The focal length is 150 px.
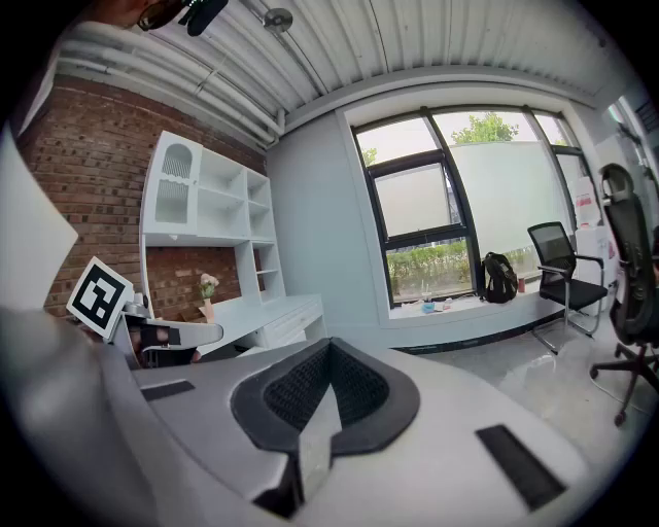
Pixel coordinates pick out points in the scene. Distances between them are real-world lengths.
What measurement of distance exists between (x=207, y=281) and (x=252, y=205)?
718 millimetres

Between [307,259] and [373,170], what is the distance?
123.7 centimetres

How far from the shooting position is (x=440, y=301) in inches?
53.23

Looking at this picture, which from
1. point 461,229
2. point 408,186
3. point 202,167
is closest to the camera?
point 202,167

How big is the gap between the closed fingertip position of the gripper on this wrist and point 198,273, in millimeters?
1279

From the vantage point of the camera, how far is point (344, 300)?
57.39 inches

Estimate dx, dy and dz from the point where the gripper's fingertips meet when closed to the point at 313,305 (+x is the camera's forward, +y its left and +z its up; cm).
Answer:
(99.4, 11.9, -26.3)

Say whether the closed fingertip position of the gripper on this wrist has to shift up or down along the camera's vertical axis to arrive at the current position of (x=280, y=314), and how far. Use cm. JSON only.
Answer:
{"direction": "down", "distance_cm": 23.7}

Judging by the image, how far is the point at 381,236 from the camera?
5.064ft

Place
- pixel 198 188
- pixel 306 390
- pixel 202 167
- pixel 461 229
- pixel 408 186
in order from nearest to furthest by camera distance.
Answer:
pixel 306 390, pixel 198 188, pixel 202 167, pixel 461 229, pixel 408 186

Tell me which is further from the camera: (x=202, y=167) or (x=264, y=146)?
(x=264, y=146)

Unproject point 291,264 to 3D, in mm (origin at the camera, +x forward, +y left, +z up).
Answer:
(1656, 423, -25)

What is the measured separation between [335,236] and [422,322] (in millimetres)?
1124

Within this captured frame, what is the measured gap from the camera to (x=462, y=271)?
4.261 ft

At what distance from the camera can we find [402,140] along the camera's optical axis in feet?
4.789

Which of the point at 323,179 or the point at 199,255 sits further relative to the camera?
the point at 323,179

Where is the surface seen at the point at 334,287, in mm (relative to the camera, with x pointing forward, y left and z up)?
(1491, -31, -252)

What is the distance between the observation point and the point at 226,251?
1188 millimetres

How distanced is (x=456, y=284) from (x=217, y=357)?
6.771ft

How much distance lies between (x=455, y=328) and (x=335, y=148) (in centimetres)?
210.8

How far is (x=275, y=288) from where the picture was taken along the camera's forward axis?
137.6 cm

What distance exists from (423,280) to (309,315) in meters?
1.183

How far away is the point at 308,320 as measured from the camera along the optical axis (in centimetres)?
100.0

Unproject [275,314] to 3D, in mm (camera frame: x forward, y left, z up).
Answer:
(824, 312, -297)

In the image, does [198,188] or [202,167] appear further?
[202,167]

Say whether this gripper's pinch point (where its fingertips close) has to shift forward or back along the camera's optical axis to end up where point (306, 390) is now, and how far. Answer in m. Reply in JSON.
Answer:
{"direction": "back", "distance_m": 0.031}

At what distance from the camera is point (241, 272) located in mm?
1161
